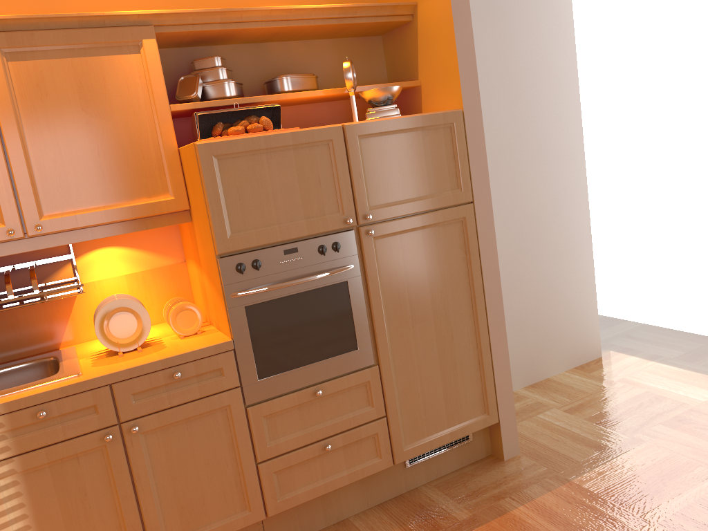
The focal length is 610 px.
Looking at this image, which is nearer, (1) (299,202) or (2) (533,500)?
(1) (299,202)

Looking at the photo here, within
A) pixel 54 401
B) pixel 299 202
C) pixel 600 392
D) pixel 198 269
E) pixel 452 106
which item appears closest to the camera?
pixel 54 401

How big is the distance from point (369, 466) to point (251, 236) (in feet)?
3.71

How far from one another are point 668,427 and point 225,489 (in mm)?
2200

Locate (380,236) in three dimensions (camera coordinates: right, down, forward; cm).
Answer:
(11, -12, 258)

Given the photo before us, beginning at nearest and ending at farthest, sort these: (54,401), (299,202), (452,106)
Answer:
(54,401), (299,202), (452,106)

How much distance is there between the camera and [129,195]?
237 centimetres

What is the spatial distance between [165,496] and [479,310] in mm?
1547

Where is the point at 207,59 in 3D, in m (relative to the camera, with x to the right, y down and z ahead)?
(-0.62, -0.87, 2.60)

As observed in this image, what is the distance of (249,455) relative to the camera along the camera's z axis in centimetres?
239

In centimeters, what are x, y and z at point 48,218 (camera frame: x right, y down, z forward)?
(-112, -17, 224)

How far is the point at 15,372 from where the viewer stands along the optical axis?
7.87 ft

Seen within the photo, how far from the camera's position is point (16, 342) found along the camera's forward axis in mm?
2522

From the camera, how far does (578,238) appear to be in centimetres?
393

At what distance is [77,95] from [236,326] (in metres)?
1.03

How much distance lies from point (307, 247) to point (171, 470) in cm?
98

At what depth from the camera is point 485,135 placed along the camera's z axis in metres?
3.52

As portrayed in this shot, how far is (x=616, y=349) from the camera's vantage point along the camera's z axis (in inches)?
166

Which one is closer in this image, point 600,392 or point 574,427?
point 574,427

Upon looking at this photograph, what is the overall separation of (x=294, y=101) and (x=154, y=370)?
4.44 ft

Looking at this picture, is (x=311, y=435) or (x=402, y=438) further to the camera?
(x=402, y=438)

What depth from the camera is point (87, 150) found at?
2.29 meters

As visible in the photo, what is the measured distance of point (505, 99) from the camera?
356cm
